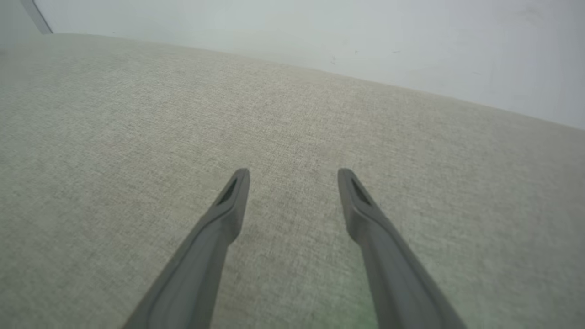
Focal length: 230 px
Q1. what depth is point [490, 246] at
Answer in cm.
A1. 11.1

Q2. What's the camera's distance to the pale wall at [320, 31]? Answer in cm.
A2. 41.5

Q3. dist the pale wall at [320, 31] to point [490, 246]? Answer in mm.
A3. 421

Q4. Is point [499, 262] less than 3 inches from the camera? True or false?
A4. False

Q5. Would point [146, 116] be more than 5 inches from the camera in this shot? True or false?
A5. True

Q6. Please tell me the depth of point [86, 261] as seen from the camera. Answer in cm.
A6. 10.0

